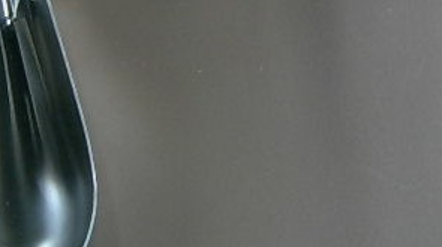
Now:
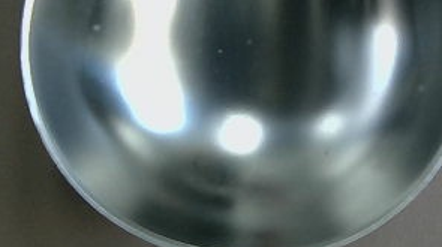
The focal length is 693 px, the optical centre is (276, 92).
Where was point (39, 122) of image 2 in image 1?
out of view
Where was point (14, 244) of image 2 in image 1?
out of view
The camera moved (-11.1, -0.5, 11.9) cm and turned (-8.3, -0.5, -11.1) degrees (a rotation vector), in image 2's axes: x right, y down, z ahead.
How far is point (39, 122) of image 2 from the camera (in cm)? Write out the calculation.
In image 1: out of view, so can't triangulate
Depth by eye ≈ 14.5 cm
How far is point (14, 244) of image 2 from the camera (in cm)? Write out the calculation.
In image 1: out of view, so can't triangulate
Depth by eye ≈ 19.3 cm
